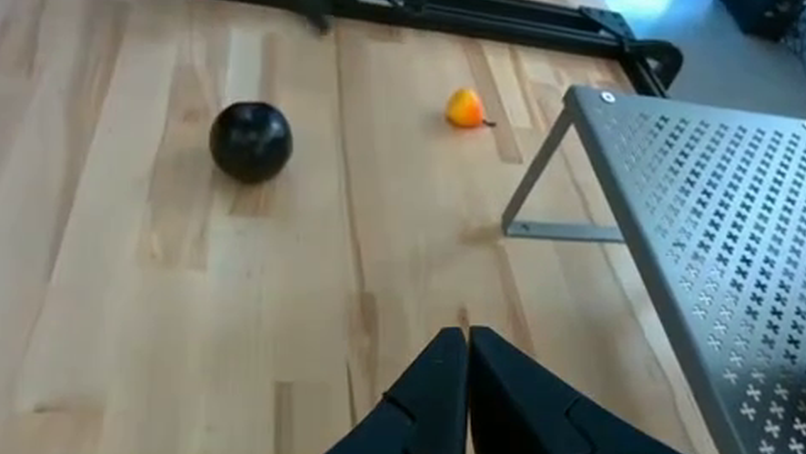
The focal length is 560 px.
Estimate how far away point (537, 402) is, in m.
0.07
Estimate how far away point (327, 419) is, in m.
0.32
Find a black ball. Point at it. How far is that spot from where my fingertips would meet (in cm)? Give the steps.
Where the fingertips would meet: at (479, 356), depth ≈ 10.9 cm
Black ball: at (249, 131), depth ≈ 38.3 cm
Ahead = object depth - fingertip depth = 38.3 - 10.9 = 27.4 cm
Right of the fingertips ≈ -13.3 cm
Down from the fingertips ≈ -10.9 cm
Straight-line distance = √(ahead² + right² + down²) = √(27.4² + (-13.3)² + (-10.9)²) = 32.3 cm
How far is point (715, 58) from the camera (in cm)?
272.2
